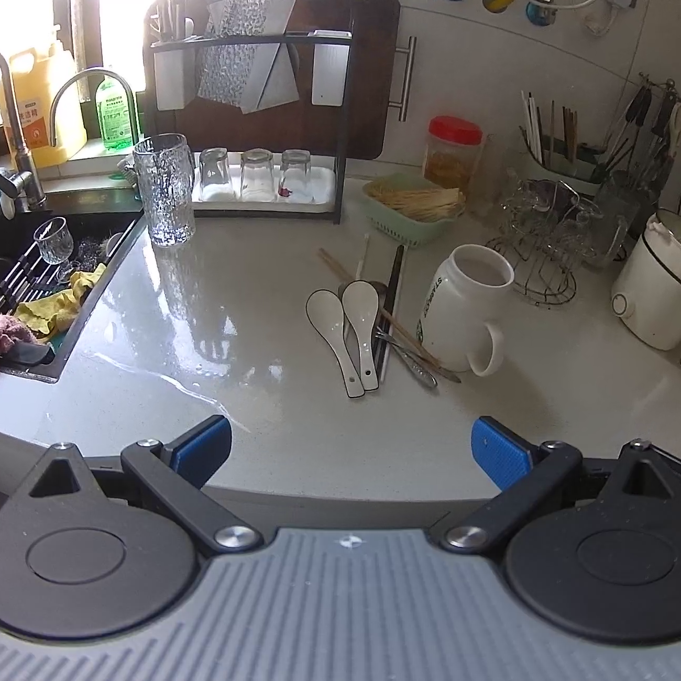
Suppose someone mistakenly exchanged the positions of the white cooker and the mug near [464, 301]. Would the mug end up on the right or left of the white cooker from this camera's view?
right

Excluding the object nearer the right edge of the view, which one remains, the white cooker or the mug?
the mug

